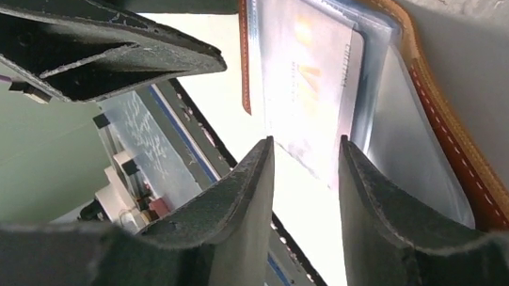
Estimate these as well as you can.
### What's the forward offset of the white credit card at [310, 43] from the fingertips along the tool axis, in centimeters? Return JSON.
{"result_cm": 2.7}

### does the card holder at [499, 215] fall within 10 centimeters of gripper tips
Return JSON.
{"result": true}

